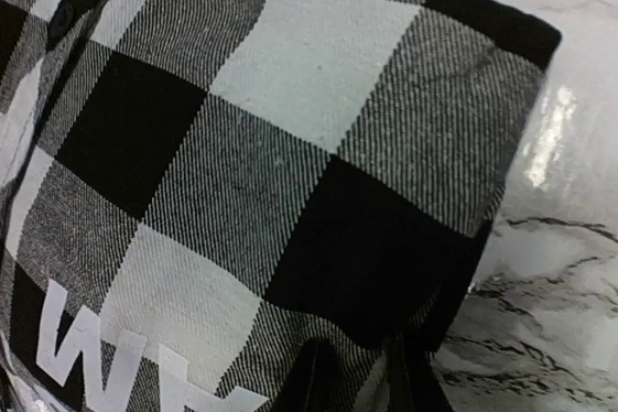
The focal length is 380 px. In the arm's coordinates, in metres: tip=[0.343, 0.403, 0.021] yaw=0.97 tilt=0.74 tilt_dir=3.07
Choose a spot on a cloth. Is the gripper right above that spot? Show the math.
Cloth: pixel (260, 130)
Spot straight below the gripper: (347, 356)
Gap right in the picture: about -0.019 m
Gap up in the picture: about 0.061 m
Picture right, in the arm's axes = (cos(yaw), sin(yaw)) = (cos(0.97), sin(0.97)) = (0.565, 0.825)
Picture up, in the arm's axes = (-sin(yaw), cos(yaw)) = (-0.825, 0.565)
Move = gap right * picture right + gap up * picture up = -0.019 * (0.565, 0.825) + 0.061 * (-0.825, 0.565) = (-0.061, 0.019) m
Goal = tip + move = (0.343, 0.403) + (-0.061, 0.019) = (0.282, 0.422) m
Distance to move = sqrt((-0.061)^2 + 0.019^2) = 0.064 m
Lined up (within 0.02 m)? 0.064 >= 0.02, so no
